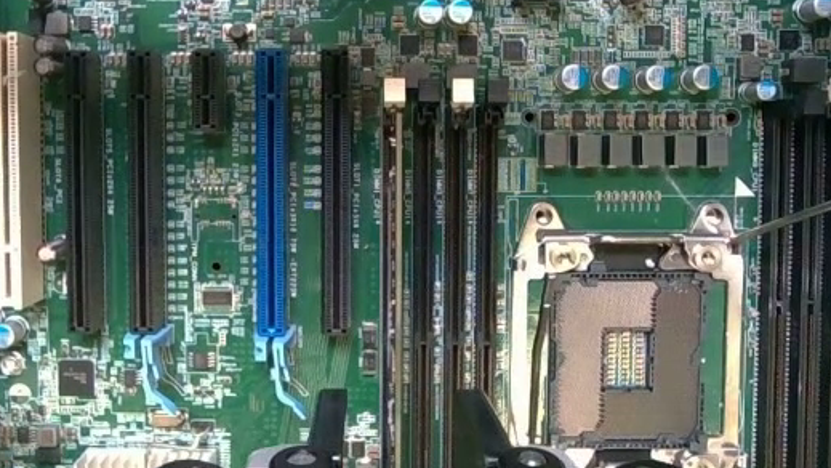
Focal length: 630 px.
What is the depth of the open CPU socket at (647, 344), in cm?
20.9
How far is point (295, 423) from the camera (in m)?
0.210
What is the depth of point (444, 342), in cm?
20.7
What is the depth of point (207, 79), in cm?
19.8
